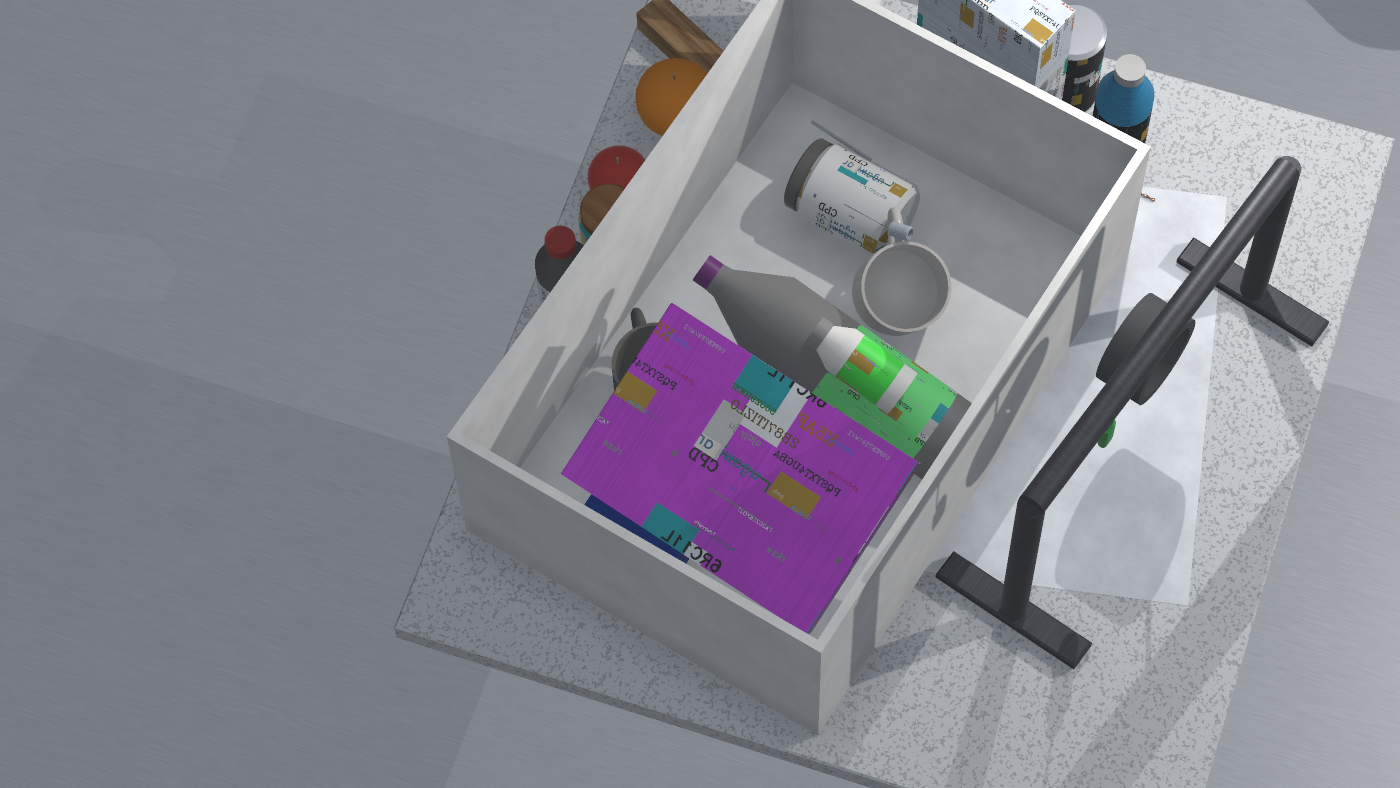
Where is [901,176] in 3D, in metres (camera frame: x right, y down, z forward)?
(0.205, -0.221, 3.464)

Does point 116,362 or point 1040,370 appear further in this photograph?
point 116,362

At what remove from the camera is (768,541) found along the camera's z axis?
3172 mm

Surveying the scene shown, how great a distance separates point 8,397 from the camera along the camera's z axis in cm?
407.7

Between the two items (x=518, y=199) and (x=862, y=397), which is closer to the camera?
(x=862, y=397)

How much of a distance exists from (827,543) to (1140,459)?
1.179ft

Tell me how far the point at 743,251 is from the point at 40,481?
1048 millimetres

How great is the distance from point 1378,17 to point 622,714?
1309 millimetres

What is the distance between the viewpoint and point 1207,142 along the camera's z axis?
11.408ft

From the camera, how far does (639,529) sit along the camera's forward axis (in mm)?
3235

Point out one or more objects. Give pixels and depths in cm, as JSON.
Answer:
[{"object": "bottle", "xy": [861, 364], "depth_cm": 319.4}]

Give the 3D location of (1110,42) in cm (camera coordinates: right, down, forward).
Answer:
(51.2, -43.9, 425.4)

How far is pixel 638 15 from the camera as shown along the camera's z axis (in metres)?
3.52

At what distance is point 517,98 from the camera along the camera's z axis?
166.82 inches

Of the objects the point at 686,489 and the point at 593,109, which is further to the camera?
the point at 593,109

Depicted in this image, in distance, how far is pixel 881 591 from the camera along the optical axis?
3.13m

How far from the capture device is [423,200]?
4179 millimetres

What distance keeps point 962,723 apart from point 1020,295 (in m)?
0.46
